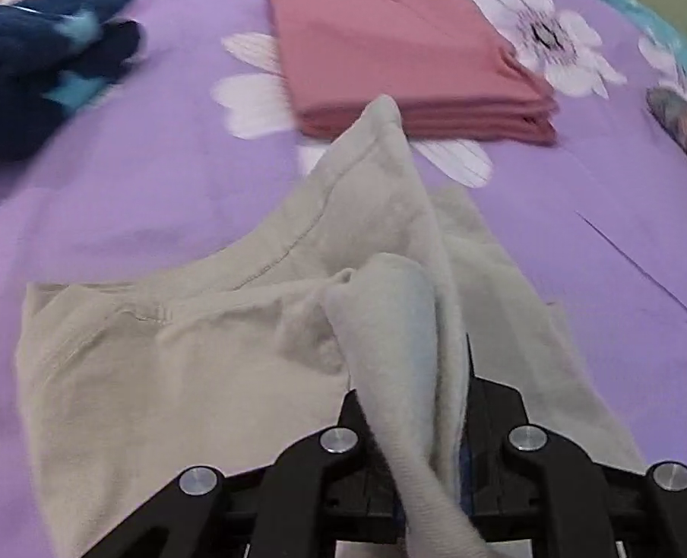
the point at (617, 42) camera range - 53 cm
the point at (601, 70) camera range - 48 cm
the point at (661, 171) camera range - 33 cm
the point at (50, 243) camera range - 21 cm
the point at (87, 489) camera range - 12 cm
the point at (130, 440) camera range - 13 cm
